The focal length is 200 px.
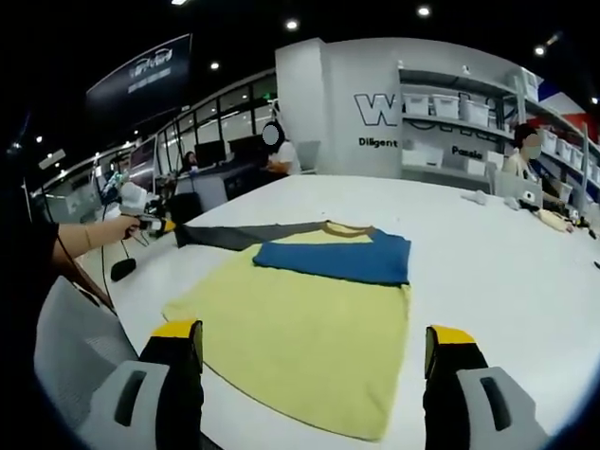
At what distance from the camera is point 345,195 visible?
76.8 cm

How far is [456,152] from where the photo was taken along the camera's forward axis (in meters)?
1.88

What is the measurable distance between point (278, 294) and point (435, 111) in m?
2.20

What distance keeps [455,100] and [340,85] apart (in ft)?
5.11

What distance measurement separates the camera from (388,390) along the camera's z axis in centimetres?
14.0

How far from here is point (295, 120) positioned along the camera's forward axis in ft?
8.12

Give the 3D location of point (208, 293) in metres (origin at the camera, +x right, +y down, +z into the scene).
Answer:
(-0.167, 0.121, 0.320)

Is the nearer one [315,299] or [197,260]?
[315,299]

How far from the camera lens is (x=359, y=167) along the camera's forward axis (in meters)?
2.62

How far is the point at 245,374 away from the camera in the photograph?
17.9 centimetres

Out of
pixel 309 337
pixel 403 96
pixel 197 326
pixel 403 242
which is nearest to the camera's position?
pixel 197 326

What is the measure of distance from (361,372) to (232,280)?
0.887ft

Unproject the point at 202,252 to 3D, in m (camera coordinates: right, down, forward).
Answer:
(-0.248, 0.067, 0.461)

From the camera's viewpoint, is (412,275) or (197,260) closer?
(412,275)

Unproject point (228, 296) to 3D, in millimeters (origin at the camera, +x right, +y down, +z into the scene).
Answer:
(-122, 120, 311)

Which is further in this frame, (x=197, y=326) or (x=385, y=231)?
(x=385, y=231)

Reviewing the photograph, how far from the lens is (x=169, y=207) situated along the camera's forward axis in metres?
2.46

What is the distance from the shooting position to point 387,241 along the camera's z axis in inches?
16.29

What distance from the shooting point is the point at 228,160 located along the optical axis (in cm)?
333.0

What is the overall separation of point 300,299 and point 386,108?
2.71 metres

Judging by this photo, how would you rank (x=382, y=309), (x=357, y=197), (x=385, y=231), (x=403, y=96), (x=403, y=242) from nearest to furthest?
(x=382, y=309)
(x=403, y=242)
(x=385, y=231)
(x=357, y=197)
(x=403, y=96)

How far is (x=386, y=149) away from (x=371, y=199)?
2.09 m

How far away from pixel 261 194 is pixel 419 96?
1917mm
